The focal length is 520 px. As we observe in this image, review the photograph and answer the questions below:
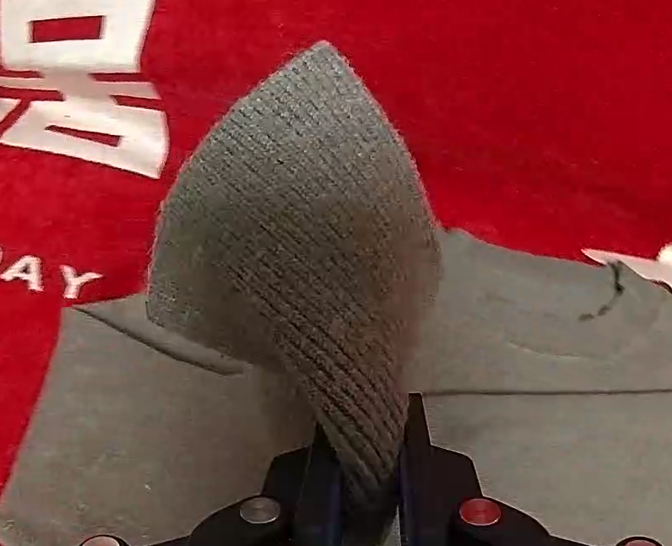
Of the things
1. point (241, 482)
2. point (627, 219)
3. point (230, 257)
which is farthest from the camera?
point (627, 219)

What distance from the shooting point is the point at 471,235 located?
13.54 inches

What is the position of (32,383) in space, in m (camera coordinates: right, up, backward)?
(-0.185, -0.066, -0.272)

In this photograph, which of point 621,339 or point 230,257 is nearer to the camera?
point 230,257

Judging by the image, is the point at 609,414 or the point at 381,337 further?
the point at 609,414

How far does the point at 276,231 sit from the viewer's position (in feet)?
0.317

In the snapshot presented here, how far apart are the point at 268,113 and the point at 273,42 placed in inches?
9.36

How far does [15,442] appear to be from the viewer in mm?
247

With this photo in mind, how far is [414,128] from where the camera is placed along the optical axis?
0.324 metres

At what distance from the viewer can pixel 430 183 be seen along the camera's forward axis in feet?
1.220

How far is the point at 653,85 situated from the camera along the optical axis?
0.250 m

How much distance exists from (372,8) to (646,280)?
258 mm

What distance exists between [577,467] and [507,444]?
0.134 feet

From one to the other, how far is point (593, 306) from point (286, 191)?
27.9cm

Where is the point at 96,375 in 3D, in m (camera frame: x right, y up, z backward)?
(-0.133, -0.056, -0.263)

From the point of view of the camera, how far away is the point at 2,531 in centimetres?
21.4

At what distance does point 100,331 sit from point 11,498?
11.1 centimetres

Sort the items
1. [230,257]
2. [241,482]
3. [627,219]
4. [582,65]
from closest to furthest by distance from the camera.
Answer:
[230,257]
[241,482]
[582,65]
[627,219]

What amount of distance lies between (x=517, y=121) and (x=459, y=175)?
72 mm

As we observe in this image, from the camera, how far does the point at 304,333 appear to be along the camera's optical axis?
0.315 feet

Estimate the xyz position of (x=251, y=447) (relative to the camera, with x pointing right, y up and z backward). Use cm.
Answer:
(-4.2, -8.4, -23.9)

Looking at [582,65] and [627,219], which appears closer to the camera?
[582,65]

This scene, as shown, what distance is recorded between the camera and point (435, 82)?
29.2 centimetres
